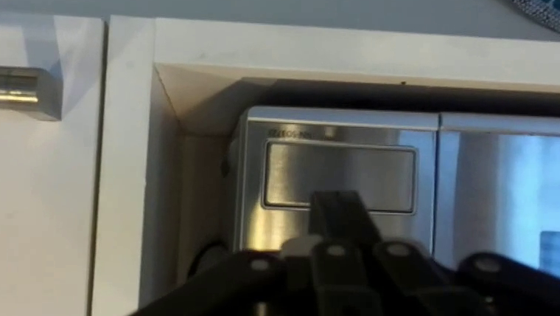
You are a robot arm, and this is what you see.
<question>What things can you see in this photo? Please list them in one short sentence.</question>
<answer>I can see a silver microwave in a white cabinet nook, a white cabinet door with a metal handle, part of a round patterned item, and a black gripper.</answer>
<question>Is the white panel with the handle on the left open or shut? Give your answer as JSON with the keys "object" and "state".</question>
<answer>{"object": "white panel with handle", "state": "shut"}</answer>
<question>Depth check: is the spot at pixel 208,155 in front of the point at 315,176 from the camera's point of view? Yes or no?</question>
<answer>no</answer>
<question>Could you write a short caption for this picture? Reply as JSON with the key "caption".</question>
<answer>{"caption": "A silver microwave tucked into a white cabinet nook, seen past a black gripper"}</answer>
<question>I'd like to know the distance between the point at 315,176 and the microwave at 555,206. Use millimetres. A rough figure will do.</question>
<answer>Looks like 108 millimetres.</answer>
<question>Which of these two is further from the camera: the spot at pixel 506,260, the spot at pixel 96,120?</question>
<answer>It would be the spot at pixel 96,120.</answer>
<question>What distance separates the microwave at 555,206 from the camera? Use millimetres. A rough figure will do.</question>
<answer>Estimated at 251 millimetres.</answer>
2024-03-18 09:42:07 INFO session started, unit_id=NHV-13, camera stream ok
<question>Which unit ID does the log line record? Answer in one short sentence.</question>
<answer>The log line records the unit ID NHV-13.</answer>
